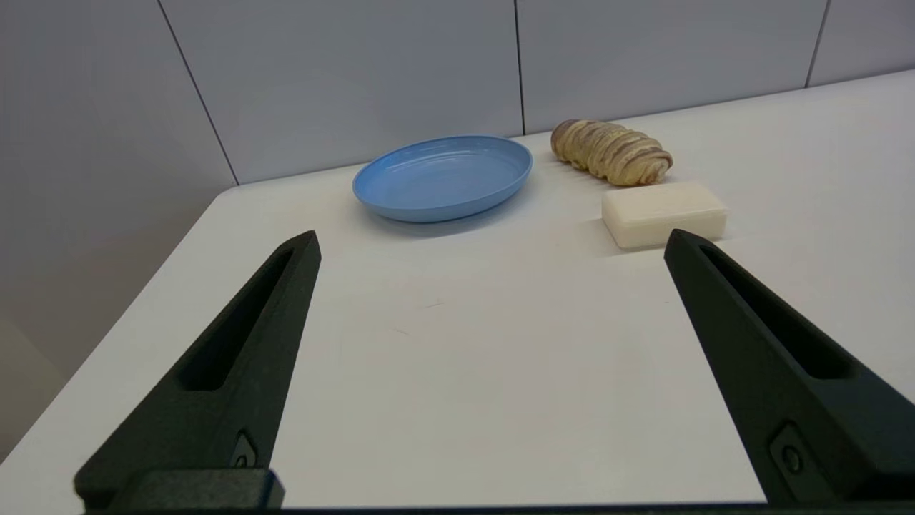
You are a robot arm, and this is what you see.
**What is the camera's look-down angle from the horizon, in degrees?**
33

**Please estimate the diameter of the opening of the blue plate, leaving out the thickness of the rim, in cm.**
19

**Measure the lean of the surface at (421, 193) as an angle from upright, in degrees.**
90

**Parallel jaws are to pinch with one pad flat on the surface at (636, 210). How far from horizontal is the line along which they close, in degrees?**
86

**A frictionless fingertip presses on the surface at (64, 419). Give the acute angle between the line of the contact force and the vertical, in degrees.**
0

